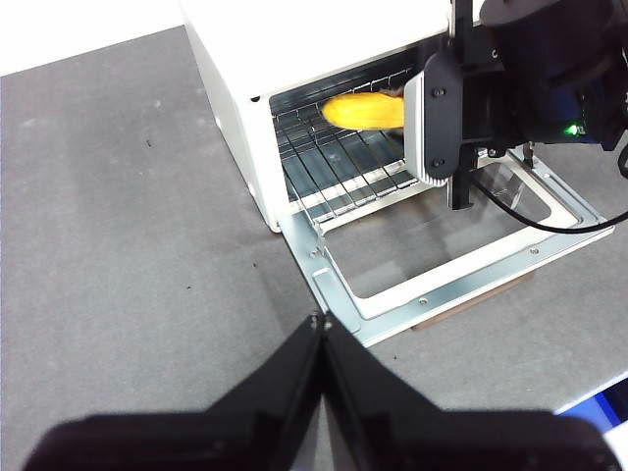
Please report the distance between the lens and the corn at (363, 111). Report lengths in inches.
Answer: 16.0 in
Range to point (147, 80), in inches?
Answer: 27.4 in
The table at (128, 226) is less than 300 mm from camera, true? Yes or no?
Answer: no
